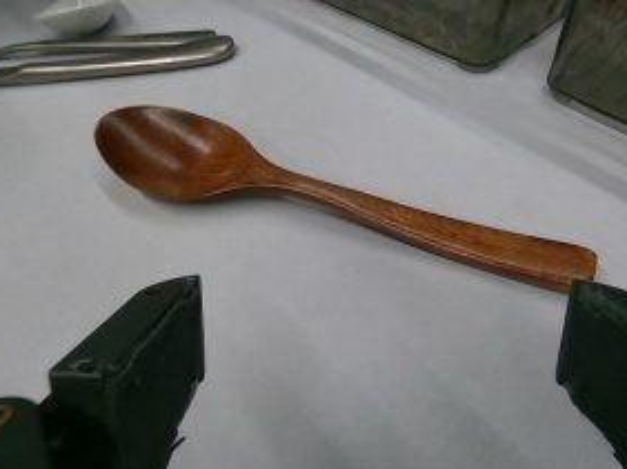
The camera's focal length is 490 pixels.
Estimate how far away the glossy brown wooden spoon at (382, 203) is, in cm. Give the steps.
True span ≈ 17.6 cm
Opposite edges: (96, 136), (592, 252)
Span in the image = sqrt((592 - 96)^2 + (252 - 136)^2) = 509 px
Distance = focal length * true span / span in the image = 490 * 17.6 / 509 = 16.9 cm
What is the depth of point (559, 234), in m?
0.16
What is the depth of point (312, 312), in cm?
15.0
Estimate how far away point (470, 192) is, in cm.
17.2
